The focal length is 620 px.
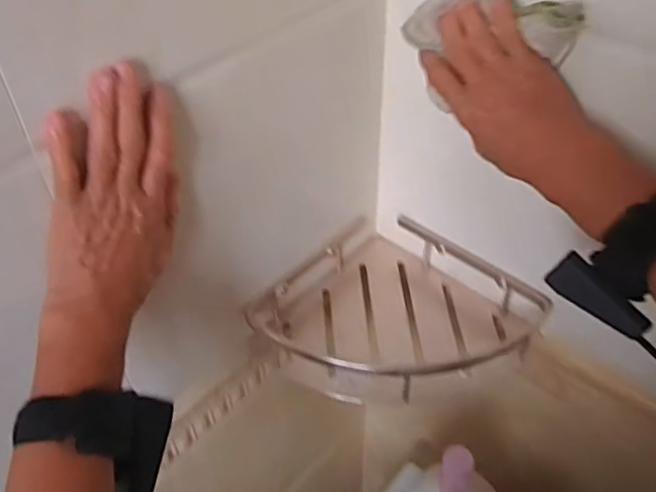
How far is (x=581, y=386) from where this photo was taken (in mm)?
655

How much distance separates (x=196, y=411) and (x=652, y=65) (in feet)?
1.677

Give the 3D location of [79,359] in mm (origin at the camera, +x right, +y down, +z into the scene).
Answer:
(-151, 69, 370)

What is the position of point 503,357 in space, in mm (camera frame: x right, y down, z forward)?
(171, 109, 612)

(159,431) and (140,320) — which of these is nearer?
(159,431)

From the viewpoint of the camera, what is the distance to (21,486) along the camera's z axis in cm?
32.7

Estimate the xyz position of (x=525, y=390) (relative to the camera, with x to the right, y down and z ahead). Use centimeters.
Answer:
(22.9, 16.8, 72.9)

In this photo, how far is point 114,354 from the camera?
0.392m

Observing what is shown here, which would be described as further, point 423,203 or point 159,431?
point 423,203

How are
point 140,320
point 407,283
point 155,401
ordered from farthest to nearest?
point 140,320 > point 407,283 > point 155,401

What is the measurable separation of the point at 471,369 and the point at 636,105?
0.934 ft

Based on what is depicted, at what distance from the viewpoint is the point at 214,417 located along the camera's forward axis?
2.152 ft

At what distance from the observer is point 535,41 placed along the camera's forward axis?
445 millimetres

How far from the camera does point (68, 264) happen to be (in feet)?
1.265

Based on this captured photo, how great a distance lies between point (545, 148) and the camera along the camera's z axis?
0.452 metres

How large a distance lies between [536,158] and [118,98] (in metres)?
0.292

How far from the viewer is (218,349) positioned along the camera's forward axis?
854mm

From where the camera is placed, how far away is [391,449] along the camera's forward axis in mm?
1032

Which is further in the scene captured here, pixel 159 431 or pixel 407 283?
pixel 407 283

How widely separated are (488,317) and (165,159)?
15.97 inches

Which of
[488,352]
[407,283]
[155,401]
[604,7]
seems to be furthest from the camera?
[407,283]

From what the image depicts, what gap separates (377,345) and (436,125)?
0.228m

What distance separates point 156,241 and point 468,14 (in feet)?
0.966
